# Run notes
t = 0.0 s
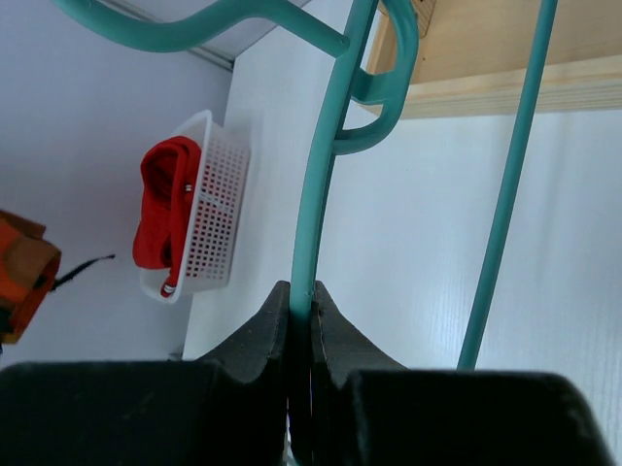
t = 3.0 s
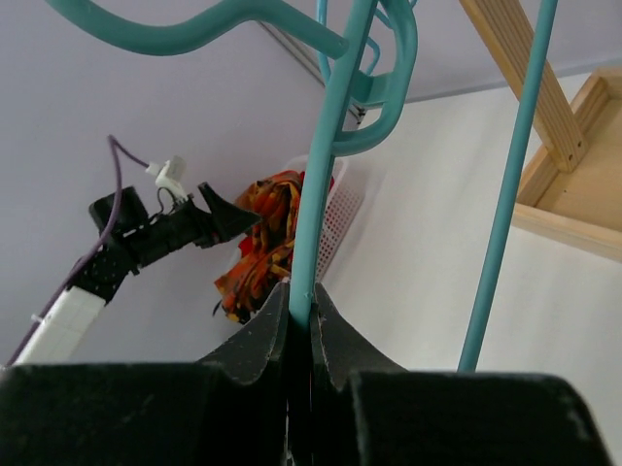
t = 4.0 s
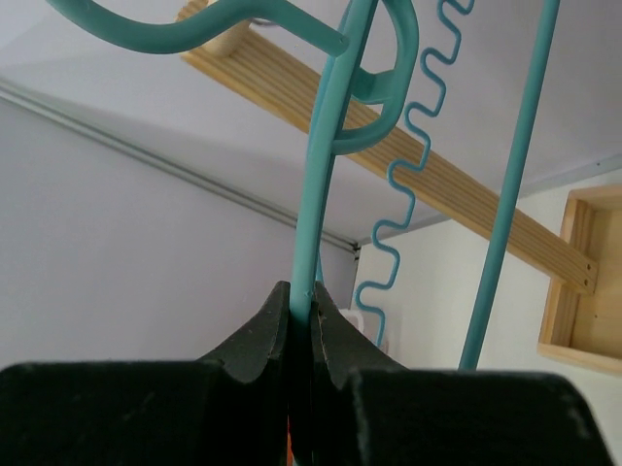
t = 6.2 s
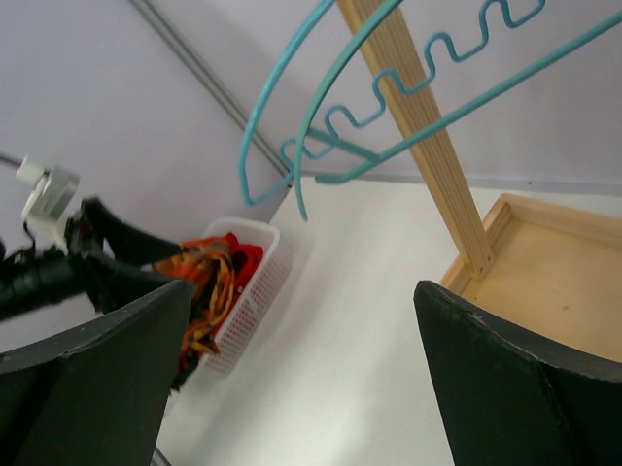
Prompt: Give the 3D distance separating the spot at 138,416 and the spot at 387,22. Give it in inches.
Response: Roughly 13.3 inches in a straight line.

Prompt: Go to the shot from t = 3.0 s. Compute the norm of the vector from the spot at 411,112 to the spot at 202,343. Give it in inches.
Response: ~29.6 inches

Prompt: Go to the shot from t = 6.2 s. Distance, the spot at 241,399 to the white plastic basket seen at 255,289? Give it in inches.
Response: Best guess: 8.1 inches.

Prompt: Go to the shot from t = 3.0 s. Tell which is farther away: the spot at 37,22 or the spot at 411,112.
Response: That would be the spot at 411,112.

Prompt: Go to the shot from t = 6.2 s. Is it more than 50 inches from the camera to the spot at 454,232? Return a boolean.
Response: False

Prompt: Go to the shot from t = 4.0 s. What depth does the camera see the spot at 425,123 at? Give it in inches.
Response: 23.3 inches, roughly.

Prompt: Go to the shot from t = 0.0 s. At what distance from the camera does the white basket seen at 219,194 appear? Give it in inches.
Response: The depth is 26.8 inches.

